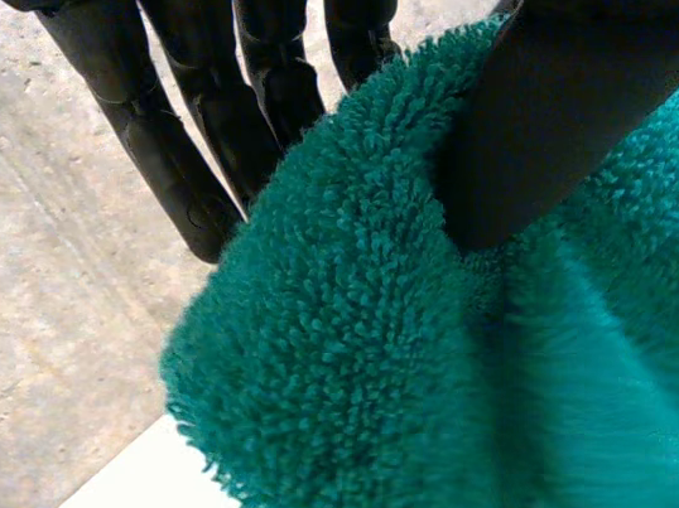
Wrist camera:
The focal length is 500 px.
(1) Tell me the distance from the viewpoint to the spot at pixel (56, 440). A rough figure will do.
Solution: Somewhere near 56 cm.
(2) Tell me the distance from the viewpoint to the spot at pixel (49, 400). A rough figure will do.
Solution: Somewhere near 55 cm.
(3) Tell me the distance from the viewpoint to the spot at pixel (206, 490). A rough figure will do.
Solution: Somewhere near 43 cm.
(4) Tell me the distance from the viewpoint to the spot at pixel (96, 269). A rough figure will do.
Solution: Somewhere near 59 cm.
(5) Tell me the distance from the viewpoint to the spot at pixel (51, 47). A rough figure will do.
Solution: Somewhere near 56 cm.
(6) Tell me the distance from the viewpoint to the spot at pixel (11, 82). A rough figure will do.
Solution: Somewhere near 54 cm.
